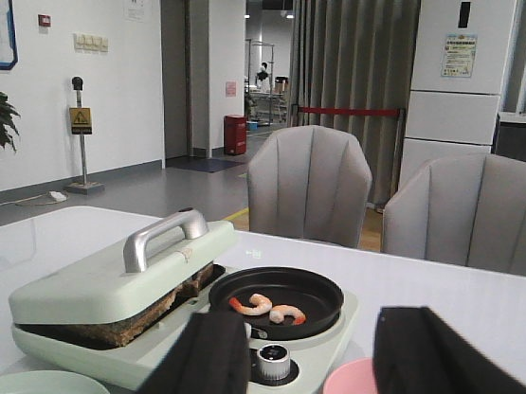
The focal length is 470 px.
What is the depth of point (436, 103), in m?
3.104
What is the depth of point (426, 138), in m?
3.186
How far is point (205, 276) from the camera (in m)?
0.644
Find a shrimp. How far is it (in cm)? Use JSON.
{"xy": [279, 312], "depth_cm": 55.2}
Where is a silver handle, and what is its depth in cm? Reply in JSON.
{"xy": [190, 220], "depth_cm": 58.3}
